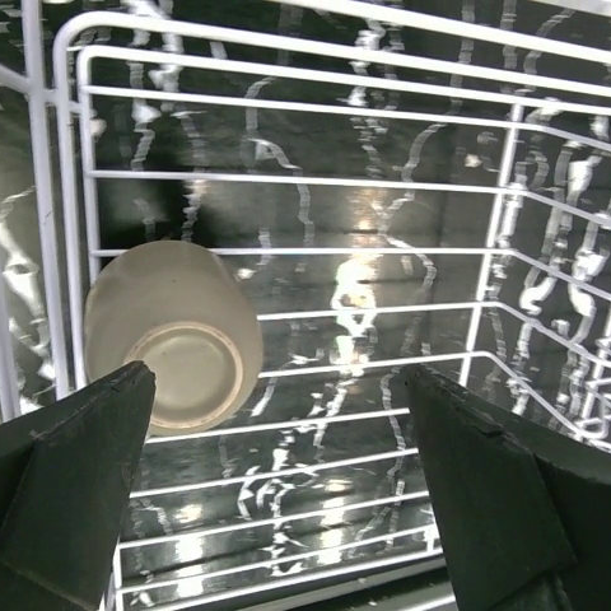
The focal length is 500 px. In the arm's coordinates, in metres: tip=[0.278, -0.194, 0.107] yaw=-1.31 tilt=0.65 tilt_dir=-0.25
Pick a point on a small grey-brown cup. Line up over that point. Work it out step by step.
Small grey-brown cup: pixel (168, 308)
Where the gripper would land: (252, 344)
Error right in the image ≈ -0.027 m
Error up in the image ≈ 0.014 m
Image right, in the arm's axes = (cos(yaw), sin(yaw)) = (cos(-1.31), sin(-1.31)) = (0.258, -0.966)
Image up, in the arm's axes = (-sin(yaw), cos(yaw)) = (0.966, 0.258)
Move = error right × image right + error up × image up = -0.027 × (0.258, -0.966) + 0.014 × (0.966, 0.258) = (0.007, 0.030) m
Goal = tip + move = (0.278, -0.194) + (0.007, 0.030) = (0.285, -0.164) m
Length of the move = √(0.007² + 0.030²) = 0.031 m
Already lined up (within 0.02 m)? 0.031 ≥ 0.02, so no
